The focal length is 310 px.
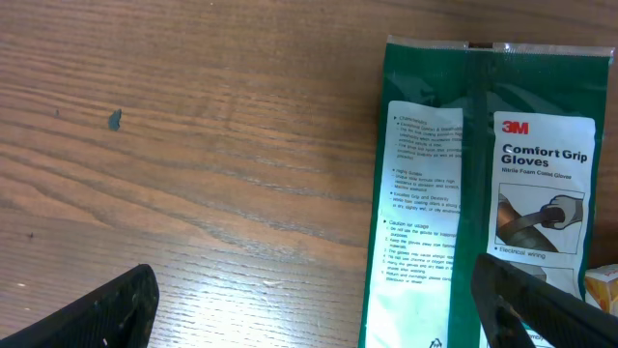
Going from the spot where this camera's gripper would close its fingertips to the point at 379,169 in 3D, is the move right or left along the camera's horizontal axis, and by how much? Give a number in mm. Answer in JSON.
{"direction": "right", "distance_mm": 49}

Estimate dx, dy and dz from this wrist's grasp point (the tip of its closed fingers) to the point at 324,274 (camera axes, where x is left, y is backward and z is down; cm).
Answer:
(-1.3, -12.0, 3.5)

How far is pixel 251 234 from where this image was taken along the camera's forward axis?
0.722ft

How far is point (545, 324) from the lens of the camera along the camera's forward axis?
0.07 meters

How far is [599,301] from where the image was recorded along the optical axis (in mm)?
186

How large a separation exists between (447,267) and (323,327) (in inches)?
3.57

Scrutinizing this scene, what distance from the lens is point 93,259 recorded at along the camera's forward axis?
226 millimetres

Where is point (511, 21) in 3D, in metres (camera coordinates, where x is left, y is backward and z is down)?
(-0.146, -0.221, -0.107)

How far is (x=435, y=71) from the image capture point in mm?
211

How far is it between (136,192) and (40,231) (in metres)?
0.08

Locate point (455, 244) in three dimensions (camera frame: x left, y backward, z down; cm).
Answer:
(-9.4, -19.6, 4.5)

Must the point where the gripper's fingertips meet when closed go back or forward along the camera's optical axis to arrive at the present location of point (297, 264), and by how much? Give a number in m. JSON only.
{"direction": "forward", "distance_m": 0.122}

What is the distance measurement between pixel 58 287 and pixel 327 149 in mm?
220

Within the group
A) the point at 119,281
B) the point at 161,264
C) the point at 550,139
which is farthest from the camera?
the point at 161,264

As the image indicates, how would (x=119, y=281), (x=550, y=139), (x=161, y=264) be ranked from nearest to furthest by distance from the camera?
1. (x=119, y=281)
2. (x=550, y=139)
3. (x=161, y=264)

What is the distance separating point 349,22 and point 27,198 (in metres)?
0.27

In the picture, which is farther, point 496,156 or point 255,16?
point 255,16

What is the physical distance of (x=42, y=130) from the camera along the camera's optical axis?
0.776 feet

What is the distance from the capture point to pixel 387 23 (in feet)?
0.74

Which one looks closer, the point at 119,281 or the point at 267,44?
the point at 119,281

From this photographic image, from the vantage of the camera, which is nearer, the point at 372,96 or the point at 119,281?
the point at 119,281

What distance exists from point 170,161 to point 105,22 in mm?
123

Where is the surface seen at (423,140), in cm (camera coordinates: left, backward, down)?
(-7.8, -20.7, -2.1)

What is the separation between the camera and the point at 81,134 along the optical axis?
23.4 cm

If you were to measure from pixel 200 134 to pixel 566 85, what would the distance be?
0.25 m

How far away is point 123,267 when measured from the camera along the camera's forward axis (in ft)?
0.73

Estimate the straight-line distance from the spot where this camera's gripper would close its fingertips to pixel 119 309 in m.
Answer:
0.05
